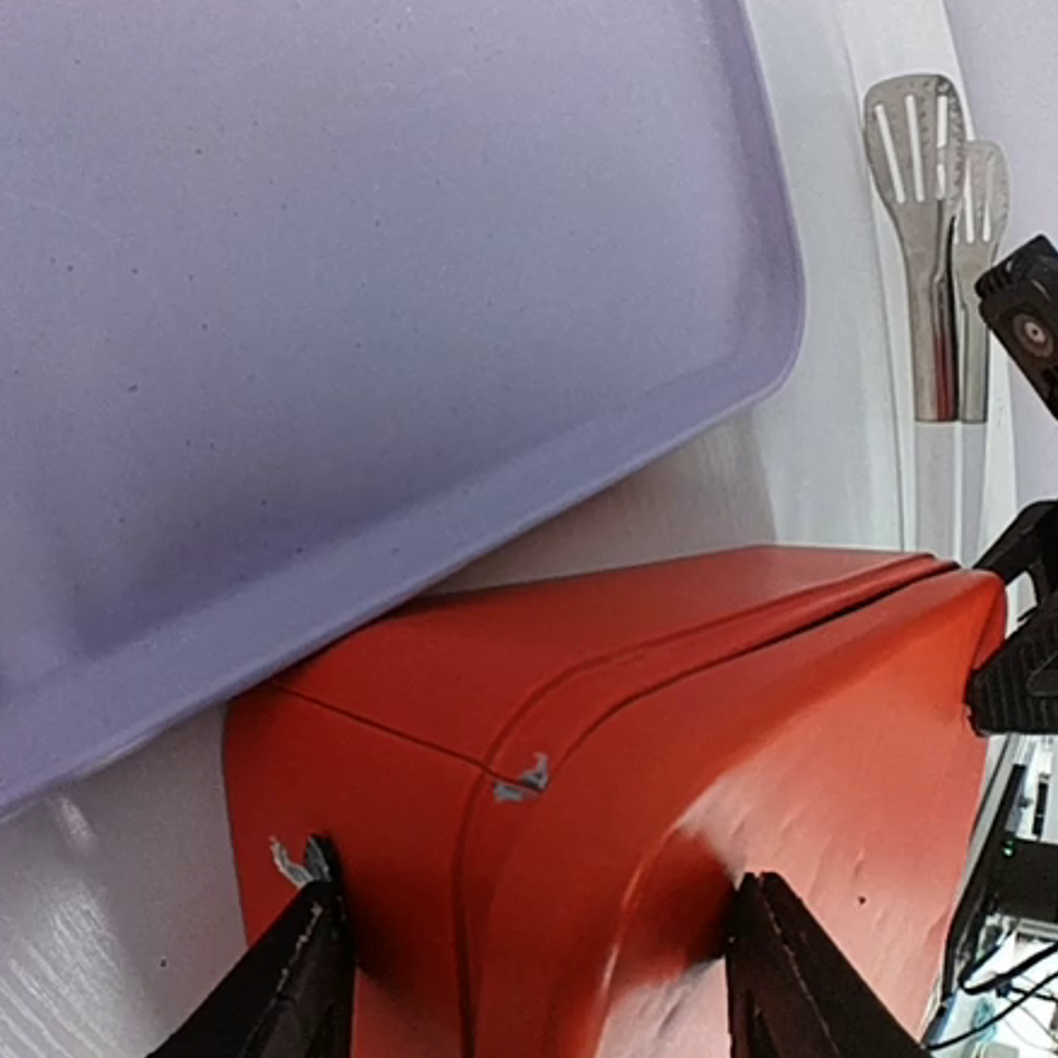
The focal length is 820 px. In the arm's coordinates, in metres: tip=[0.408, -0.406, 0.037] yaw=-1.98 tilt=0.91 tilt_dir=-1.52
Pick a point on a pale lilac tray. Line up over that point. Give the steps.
Pale lilac tray: pixel (242, 275)
Spot straight below the gripper: (536, 926)
Offset right in the picture ≈ -0.018 m
Offset up in the picture ≈ 0.080 m
Picture right, in the arm's axes = (cos(yaw), sin(yaw)) = (cos(-1.98), sin(-1.98)) = (-0.398, -0.917)
Picture up, in the arm's axes = (-sin(yaw), cos(yaw)) = (0.917, -0.398)
Move = offset right × picture right + offset up × picture up = -0.018 × (-0.398, -0.917) + 0.080 × (0.917, -0.398) = (0.081, -0.015) m
Goal = tip + move = (0.408, -0.406) + (0.081, -0.015) = (0.489, -0.421) m
Length of the move = √(0.081² + (-0.015)²) = 0.082 m
Lined up already (within 0.02 m)? 0.082 ≥ 0.02, so no
